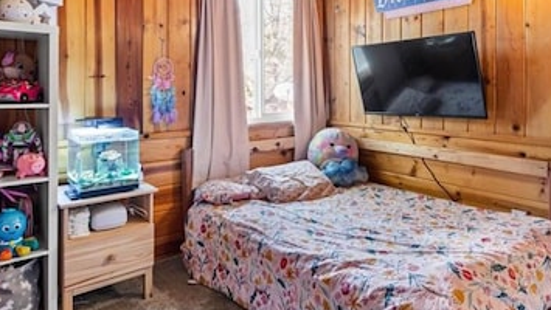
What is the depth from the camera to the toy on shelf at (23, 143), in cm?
210.5
